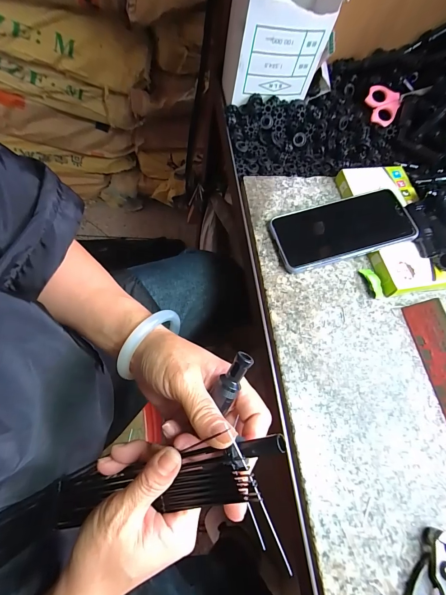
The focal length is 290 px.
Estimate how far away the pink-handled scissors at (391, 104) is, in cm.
44.2
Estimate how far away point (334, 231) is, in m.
0.340
